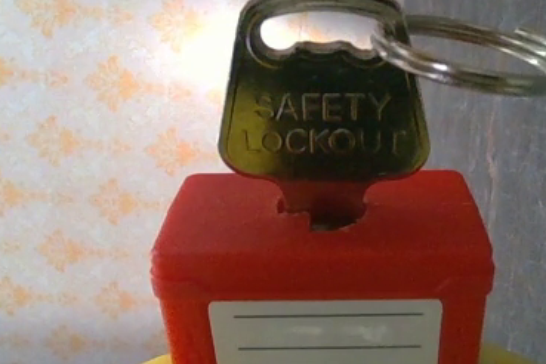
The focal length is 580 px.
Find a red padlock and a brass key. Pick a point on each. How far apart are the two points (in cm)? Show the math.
Red padlock: at (321, 315), depth ≈ 6.6 cm
Brass key: at (321, 114), depth ≈ 6.6 cm
Difference across the image ≈ 2.3 cm
Depth difference = 6.6 − 6.6 = 0.0 cm
Straight-line distance = √(difference across the image² + depth difference²) = √(2.3² + 0.0²) = 2.3 cm
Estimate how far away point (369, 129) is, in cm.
6.6
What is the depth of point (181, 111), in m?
0.620
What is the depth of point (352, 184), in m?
0.067
